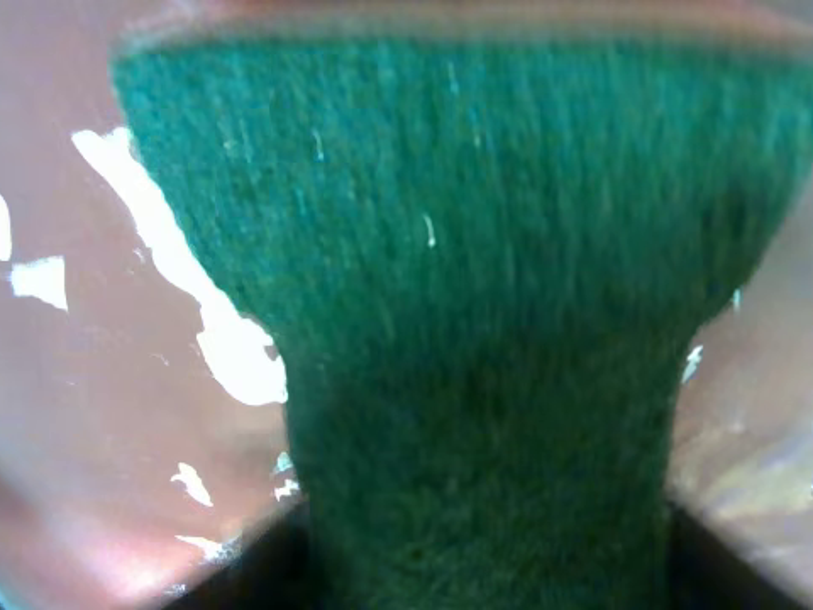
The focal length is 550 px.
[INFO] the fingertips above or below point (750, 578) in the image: above
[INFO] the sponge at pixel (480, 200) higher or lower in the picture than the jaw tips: higher
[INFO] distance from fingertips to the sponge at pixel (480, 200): 5.8 centimetres
